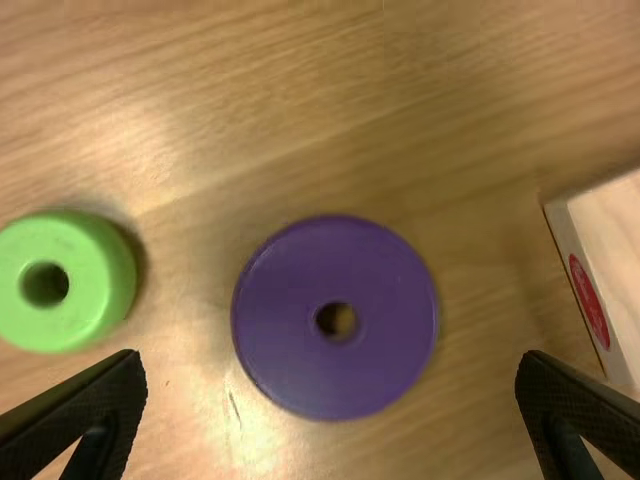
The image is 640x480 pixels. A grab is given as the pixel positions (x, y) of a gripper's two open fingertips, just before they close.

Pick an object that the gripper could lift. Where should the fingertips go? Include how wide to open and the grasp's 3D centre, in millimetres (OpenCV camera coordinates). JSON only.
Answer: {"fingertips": [[222, 343], [441, 278]], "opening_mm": 90, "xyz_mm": [4, 29, 154]}

